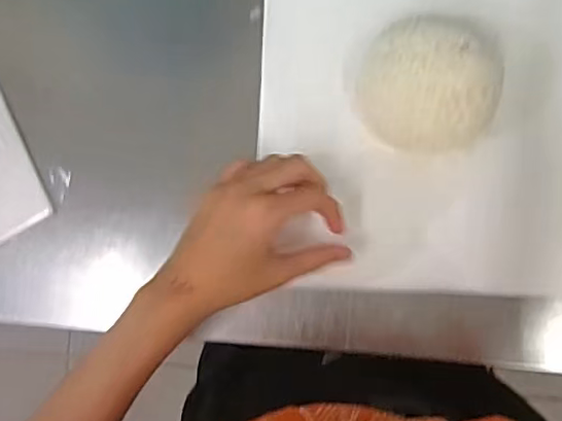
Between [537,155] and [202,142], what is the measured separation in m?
0.50

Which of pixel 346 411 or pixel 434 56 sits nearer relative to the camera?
pixel 346 411

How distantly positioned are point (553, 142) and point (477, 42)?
3.58 inches

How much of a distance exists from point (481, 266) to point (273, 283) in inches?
5.86

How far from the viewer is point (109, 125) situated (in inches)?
29.65

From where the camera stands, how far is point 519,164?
441 millimetres

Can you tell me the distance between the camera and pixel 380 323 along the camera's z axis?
43.7 centimetres

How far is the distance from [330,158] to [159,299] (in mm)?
161

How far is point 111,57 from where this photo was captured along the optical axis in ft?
2.42

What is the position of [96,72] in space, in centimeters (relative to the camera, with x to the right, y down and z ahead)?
(-22.7, -16.8, 73.0)

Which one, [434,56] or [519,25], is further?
[519,25]

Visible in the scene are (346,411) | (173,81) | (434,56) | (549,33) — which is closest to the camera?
(346,411)

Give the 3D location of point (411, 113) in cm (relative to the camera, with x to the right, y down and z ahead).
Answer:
(8.3, -6.3, 41.3)

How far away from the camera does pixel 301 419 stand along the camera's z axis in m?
0.32

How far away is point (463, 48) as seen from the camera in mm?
408

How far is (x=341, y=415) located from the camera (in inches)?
13.21

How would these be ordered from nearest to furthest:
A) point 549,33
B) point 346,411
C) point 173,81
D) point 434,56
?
point 346,411, point 434,56, point 549,33, point 173,81

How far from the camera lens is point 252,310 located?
43.9 cm

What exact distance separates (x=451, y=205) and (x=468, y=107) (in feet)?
0.22

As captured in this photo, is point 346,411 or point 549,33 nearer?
point 346,411

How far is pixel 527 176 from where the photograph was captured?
440mm

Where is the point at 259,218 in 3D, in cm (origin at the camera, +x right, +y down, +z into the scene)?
(-1.4, 0.5, 35.6)

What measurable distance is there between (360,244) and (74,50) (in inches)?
17.77
